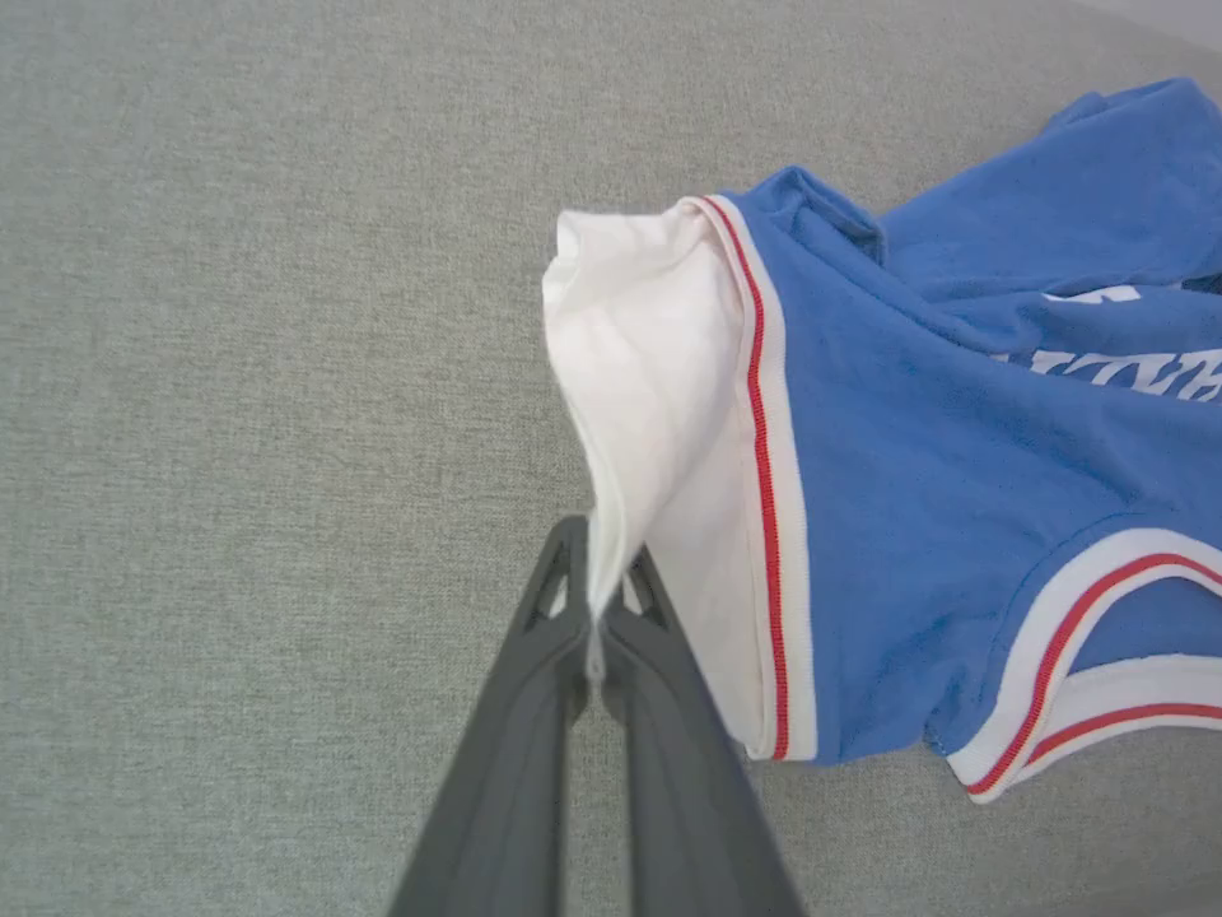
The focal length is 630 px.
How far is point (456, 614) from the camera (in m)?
0.177
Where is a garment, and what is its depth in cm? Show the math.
Location: (952, 471)
Edges: (962, 173), (1057, 760)
Size in pixels = √((1057 − 962)² + (760 − 173)²) = 595 px
True size ≈ 20.4 cm
Depth = focal length × true size / size in pixels = 630 × 20.4 / 595 = 21.6 cm
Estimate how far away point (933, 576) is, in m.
0.190
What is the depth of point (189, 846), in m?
0.158
